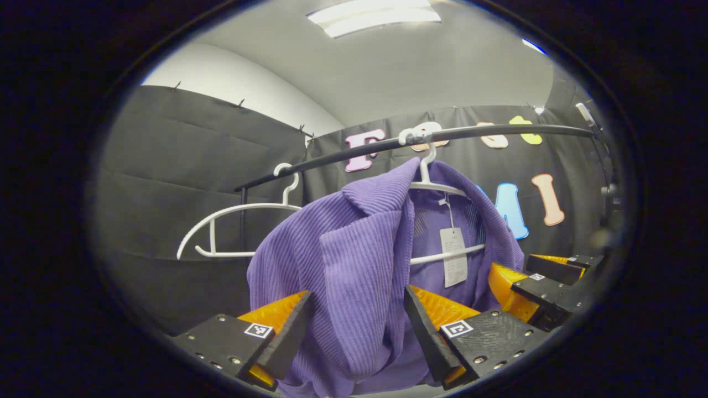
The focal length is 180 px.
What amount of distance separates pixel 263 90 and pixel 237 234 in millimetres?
1786

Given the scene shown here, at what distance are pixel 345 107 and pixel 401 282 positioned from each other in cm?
301.1

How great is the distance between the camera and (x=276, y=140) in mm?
1161

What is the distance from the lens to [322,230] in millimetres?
147

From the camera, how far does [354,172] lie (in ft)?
3.45

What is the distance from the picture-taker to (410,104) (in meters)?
2.33

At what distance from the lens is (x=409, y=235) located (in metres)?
0.14

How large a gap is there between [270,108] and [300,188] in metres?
1.22

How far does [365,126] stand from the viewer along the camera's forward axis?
1181 millimetres

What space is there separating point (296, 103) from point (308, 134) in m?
0.93

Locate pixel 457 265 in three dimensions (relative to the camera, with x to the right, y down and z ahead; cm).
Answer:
(14.6, 10.5, 20.0)

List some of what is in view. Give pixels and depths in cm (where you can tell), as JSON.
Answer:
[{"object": "empty white hanger", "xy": [232, 226]}, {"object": "black rail", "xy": [498, 131]}, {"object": "paper tag", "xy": [453, 264], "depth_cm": 20.0}]

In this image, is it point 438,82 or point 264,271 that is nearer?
point 264,271

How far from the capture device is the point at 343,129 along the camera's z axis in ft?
4.17

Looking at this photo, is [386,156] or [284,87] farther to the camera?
[284,87]

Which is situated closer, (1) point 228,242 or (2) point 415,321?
(2) point 415,321

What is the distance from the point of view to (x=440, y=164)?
204 millimetres

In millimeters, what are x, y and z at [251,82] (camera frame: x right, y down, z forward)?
(-1121, -1468, 1281)
